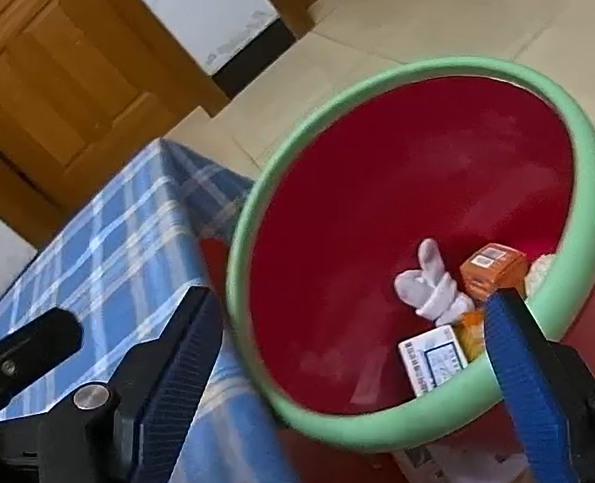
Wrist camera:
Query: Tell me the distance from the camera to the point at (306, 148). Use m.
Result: 0.362 m.
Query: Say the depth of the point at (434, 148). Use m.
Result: 0.364 m.
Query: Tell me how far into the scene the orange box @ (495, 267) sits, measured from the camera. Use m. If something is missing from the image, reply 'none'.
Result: 0.419 m.
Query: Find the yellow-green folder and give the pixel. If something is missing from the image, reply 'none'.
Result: none
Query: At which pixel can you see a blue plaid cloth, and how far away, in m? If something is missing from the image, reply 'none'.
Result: (124, 259), 0.390 m
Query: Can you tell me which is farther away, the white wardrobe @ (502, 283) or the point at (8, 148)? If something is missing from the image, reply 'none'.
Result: none
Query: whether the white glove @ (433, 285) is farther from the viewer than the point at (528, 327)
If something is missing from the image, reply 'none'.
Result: Yes.
